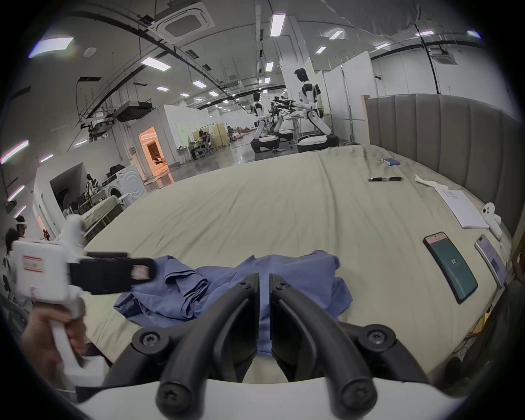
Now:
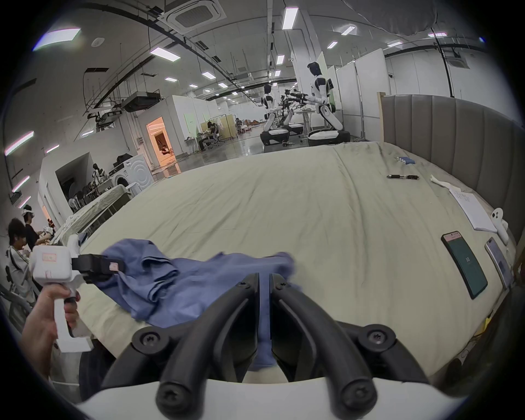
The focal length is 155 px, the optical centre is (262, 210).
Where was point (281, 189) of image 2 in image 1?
[261, 198]
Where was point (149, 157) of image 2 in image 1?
[142, 166]
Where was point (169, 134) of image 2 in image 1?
[161, 144]
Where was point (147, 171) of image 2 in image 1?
[140, 181]
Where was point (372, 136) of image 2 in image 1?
[360, 139]
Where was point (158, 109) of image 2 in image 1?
[150, 118]
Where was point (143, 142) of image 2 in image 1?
[136, 152]
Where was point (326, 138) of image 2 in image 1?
[314, 144]
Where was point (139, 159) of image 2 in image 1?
[131, 169]
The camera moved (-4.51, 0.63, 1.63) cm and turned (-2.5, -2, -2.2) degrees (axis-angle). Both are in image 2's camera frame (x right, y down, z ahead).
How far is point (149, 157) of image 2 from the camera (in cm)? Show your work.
In image 1: (142, 166)
Lens distortion: too large to triangulate
Depth ≈ 615.8 cm
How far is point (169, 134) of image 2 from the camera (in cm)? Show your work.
In image 1: (161, 144)
Lens distortion: too large to triangulate
Depth ≈ 589.4 cm
